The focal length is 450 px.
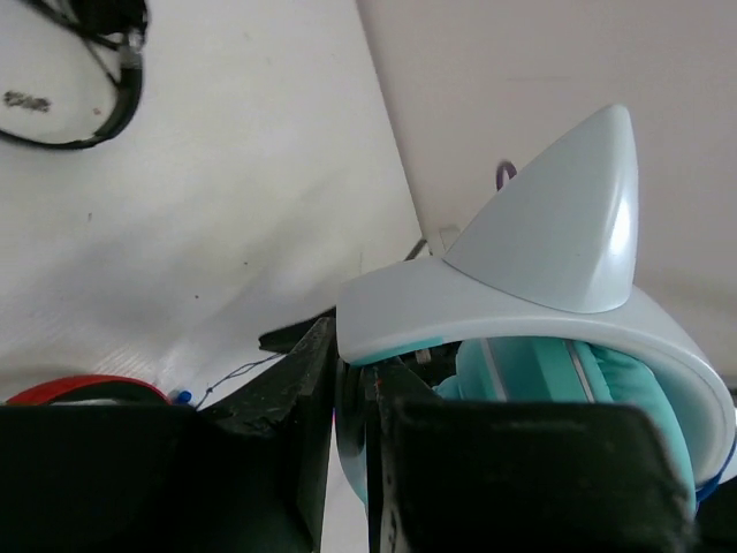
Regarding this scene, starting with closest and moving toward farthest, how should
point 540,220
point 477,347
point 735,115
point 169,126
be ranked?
1. point 540,220
2. point 477,347
3. point 169,126
4. point 735,115

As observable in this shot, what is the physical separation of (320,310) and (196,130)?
0.884 ft

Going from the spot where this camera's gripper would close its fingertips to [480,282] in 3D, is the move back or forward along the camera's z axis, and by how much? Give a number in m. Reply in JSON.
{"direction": "back", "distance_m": 0.039}

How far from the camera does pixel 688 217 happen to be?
67.6 centimetres

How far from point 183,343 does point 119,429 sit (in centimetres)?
42.3

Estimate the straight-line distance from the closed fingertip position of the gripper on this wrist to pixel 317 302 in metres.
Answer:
0.45

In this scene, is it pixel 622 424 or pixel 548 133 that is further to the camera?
pixel 548 133

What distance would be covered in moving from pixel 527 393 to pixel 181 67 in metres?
0.45

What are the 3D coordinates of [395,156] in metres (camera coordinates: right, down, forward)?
(0.049, -0.224, 0.814)

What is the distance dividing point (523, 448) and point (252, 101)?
21.55 inches

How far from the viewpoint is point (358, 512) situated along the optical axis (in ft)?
2.15

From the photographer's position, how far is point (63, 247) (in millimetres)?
337

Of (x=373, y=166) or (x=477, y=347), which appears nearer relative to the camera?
(x=477, y=347)

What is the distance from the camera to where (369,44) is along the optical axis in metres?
0.75

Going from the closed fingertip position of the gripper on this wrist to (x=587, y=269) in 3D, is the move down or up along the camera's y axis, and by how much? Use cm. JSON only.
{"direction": "up", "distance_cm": 1.9}

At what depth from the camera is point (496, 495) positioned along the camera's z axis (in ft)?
0.10

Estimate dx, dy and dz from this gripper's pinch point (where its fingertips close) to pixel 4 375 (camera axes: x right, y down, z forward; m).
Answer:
(-0.240, 0.047, 0.152)

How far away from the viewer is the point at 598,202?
97mm

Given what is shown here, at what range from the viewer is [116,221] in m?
0.37

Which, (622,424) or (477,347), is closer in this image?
(622,424)

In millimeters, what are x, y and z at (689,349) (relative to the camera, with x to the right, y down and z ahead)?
(76, 16, 106)

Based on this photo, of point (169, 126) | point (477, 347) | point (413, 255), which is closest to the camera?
point (477, 347)

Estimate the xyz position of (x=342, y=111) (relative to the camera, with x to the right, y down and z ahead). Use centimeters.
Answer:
(-3.9, -25.2, 67.2)

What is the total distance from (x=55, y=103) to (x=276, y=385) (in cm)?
36.2

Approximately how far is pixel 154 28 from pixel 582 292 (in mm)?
459

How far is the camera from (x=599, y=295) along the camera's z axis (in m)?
0.10

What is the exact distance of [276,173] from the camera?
1.785ft
